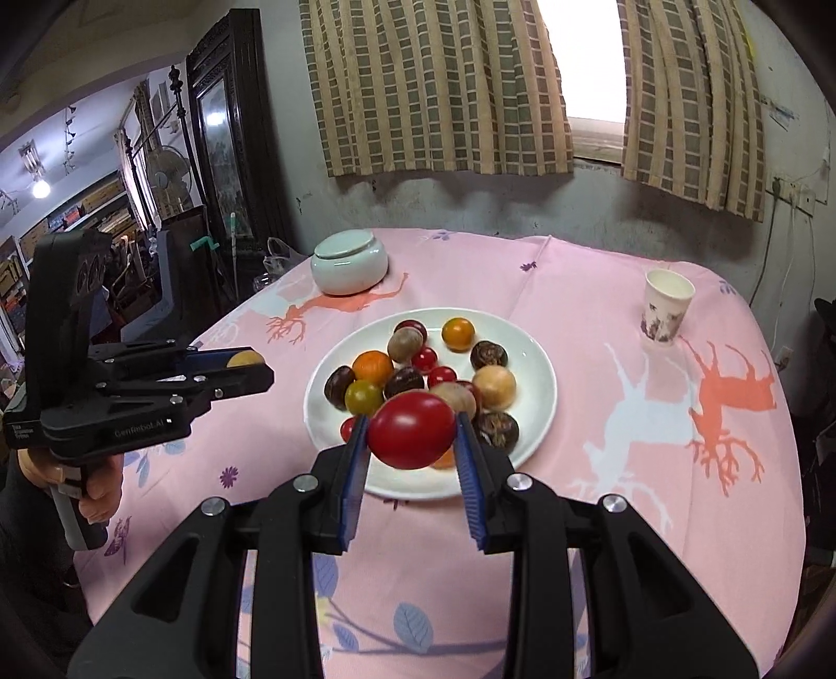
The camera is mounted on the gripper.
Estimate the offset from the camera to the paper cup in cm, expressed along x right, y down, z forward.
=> (29.8, -4.0, 28.9)
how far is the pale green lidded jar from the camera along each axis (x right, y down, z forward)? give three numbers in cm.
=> (-10.6, -12.5, 50.7)
